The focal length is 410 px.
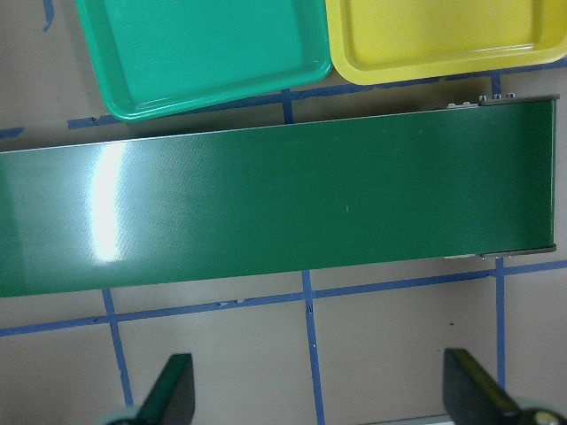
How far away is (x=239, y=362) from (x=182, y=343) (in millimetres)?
77

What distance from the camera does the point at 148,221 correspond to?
41.6cm

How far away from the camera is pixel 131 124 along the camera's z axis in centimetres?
46.7

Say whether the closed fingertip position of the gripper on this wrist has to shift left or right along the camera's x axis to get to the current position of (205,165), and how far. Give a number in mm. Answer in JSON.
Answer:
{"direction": "left", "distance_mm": 90}

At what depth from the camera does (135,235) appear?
41.8 centimetres

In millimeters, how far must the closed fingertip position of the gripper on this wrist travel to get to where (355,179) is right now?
272

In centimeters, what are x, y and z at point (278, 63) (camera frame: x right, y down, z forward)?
(-0.7, -16.4, 45.4)

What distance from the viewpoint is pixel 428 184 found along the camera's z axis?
412 millimetres

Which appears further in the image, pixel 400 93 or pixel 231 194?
pixel 400 93

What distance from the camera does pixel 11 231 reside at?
41.5 centimetres

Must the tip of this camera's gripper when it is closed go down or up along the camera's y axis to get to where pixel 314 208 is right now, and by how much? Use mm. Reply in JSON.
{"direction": "up", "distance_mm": 62}

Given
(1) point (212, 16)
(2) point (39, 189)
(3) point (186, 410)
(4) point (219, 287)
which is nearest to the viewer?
(3) point (186, 410)

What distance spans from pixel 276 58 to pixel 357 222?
0.658 feet

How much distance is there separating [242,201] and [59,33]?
0.277 meters

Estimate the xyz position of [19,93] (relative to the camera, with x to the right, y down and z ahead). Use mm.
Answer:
(-299, -134, 460)

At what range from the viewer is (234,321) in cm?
51.4

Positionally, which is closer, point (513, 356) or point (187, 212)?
point (187, 212)

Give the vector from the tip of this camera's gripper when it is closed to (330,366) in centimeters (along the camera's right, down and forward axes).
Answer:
(4.5, 13.9, 36.7)

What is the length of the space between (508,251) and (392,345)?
0.615 ft

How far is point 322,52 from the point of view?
43.7 centimetres

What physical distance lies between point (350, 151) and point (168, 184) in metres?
0.183

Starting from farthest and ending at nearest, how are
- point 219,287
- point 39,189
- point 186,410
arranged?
point 219,287 > point 39,189 > point 186,410

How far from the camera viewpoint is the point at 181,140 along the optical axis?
403 millimetres

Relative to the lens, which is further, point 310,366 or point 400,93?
point 310,366

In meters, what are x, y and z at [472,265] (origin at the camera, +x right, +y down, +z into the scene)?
(0.228, 0.064, 0.503)

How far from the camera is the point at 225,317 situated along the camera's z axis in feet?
1.682

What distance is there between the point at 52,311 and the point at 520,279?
58.0cm
